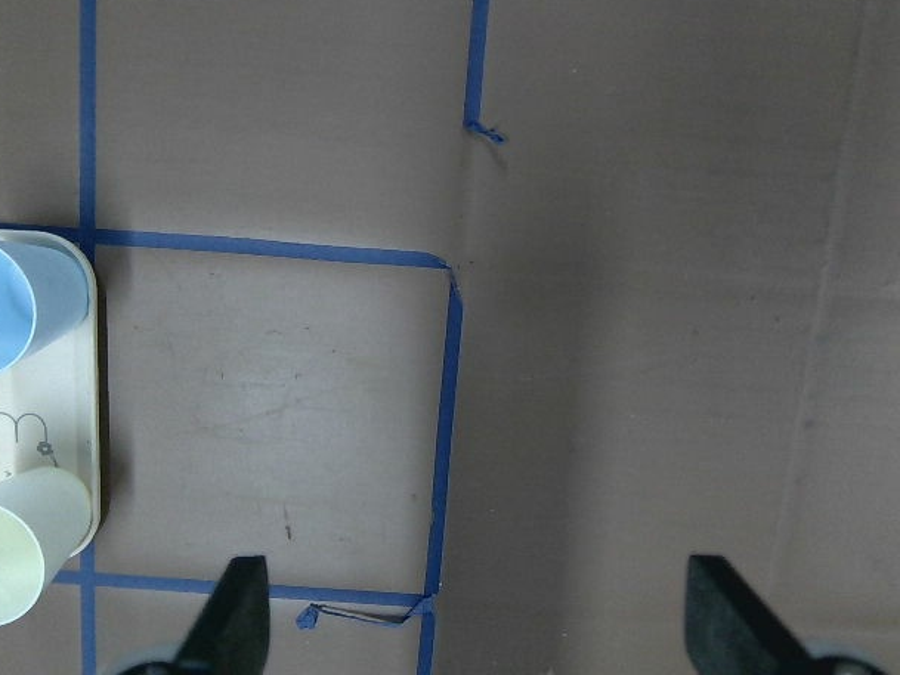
quick check: the pale blue cup left or right of the tool tip
=> Left
Along the approach direction, how far must the gripper still advance to reach the pale blue cup (cm)?
=> 28.4cm
Would the jaws have to travel up or down in the wrist-cam image to be aimed directly at the pale blue cup?
=> Up
